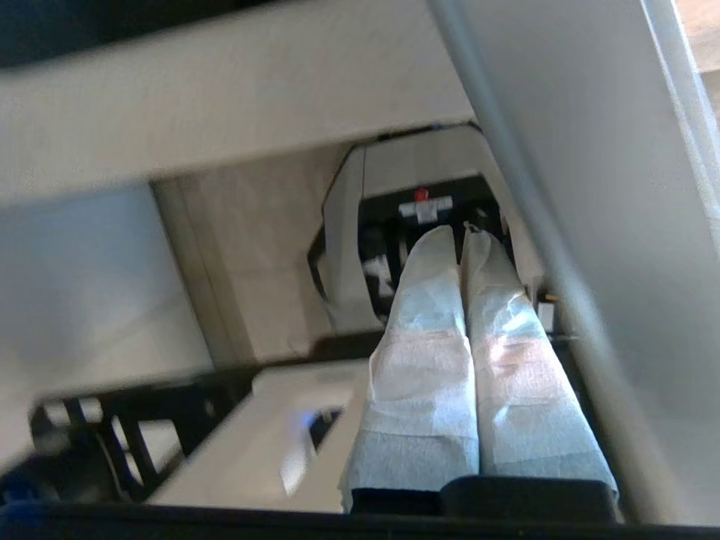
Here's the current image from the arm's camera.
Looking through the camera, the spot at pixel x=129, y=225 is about 130.5 centimetres away.
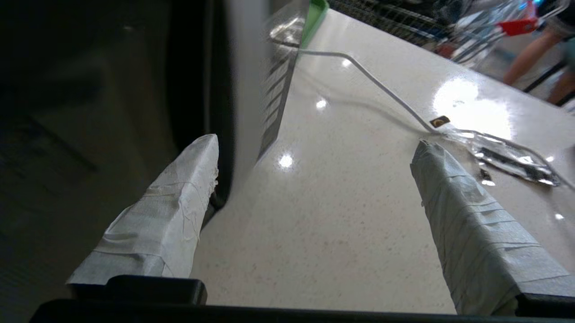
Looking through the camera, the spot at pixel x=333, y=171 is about 42.7 centimetres away.
